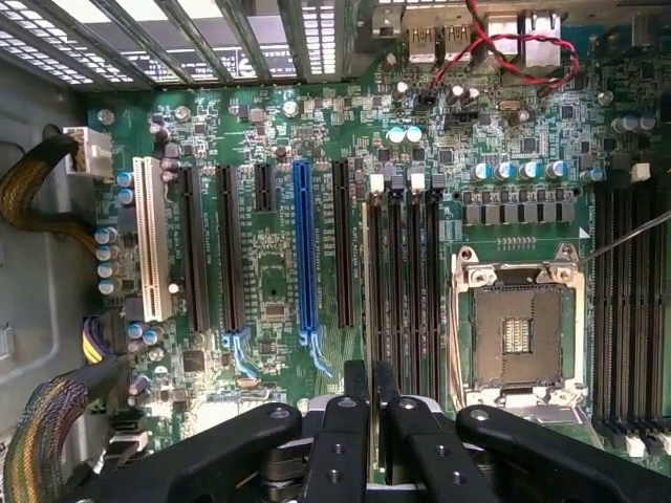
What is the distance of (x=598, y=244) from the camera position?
0.224 m

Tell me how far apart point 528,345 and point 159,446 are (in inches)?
8.55

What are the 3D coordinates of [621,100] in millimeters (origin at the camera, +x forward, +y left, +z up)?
(221, -155, 85)

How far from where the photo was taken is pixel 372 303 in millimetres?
226

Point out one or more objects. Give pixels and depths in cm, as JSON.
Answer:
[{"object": "CPU socket", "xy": [519, 335], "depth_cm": 22.9}, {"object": "end clip", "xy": [377, 186], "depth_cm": 20.7}, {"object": "blue connector", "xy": [305, 253], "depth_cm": 21.7}]

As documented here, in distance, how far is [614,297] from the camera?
0.746ft

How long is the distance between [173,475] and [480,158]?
205 mm

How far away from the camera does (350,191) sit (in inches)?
8.75

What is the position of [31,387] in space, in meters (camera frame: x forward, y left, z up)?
(0.184, 0.137, -0.059)

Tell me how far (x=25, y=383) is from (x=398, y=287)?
0.596ft

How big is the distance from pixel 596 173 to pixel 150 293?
0.792ft

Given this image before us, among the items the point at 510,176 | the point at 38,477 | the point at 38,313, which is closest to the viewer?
the point at 38,477

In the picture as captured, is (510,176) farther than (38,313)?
Yes

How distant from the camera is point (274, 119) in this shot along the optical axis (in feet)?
0.723

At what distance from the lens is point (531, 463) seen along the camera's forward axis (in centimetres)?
8.8

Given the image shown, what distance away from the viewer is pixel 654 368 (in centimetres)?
22.9

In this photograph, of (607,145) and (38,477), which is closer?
(38,477)

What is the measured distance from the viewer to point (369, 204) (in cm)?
22.0
